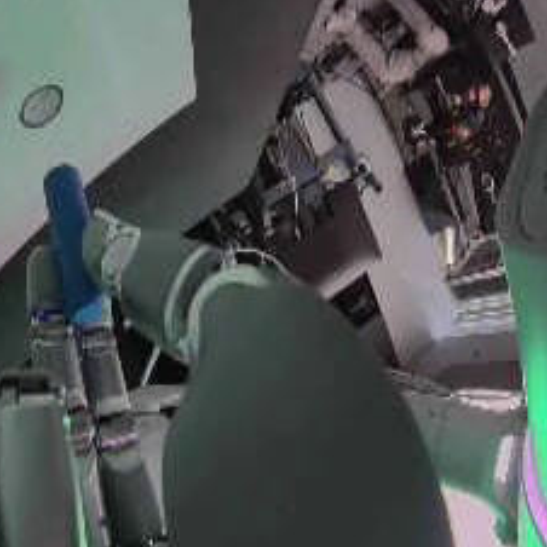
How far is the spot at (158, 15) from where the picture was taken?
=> 5.5 inches
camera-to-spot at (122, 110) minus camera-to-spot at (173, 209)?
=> -10.5 inches
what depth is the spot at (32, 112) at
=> 4.6 inches
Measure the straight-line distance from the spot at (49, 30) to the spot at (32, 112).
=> 1.5 inches
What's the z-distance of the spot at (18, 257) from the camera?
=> 8.3 inches
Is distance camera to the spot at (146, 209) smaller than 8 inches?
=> no
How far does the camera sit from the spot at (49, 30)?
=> 3.8 inches
